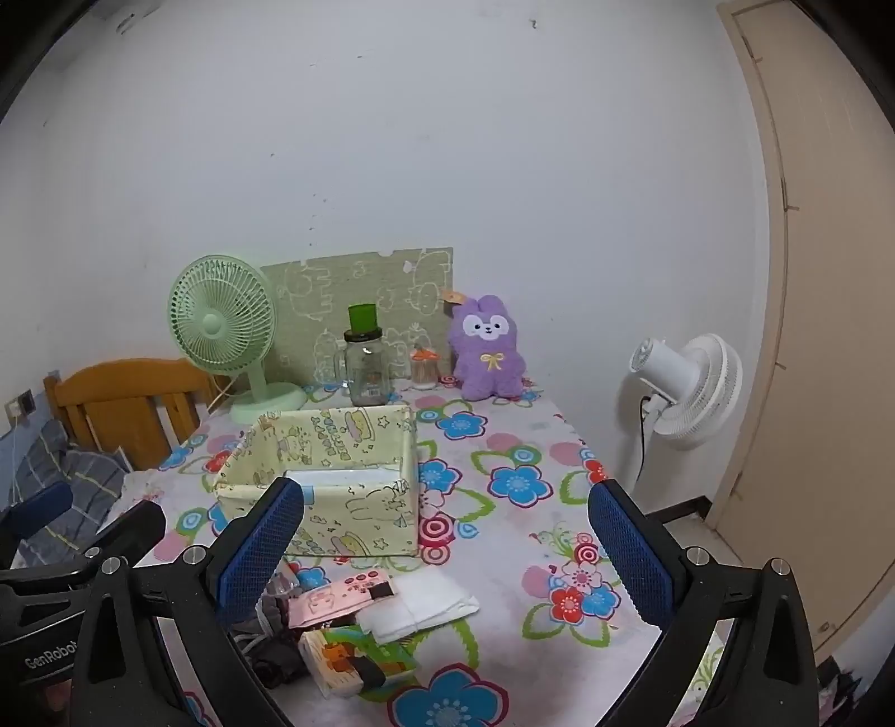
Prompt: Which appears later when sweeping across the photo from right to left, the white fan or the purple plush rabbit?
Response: The purple plush rabbit.

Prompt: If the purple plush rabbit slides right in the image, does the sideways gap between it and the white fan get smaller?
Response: Yes.

